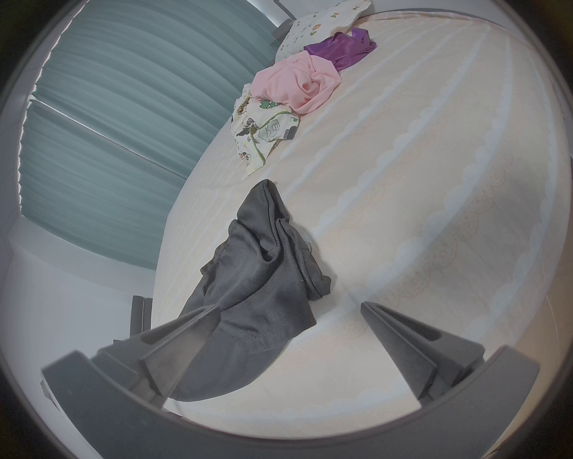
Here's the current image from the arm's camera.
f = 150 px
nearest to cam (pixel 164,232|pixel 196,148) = Pixel 164,232.
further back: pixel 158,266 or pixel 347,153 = Pixel 158,266.
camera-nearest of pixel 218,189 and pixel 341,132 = Pixel 341,132.
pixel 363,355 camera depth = 0.09 meters.
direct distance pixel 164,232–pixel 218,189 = 1.01 meters.
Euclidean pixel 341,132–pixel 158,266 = 1.16 meters.
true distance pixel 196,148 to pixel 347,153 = 1.60 meters.
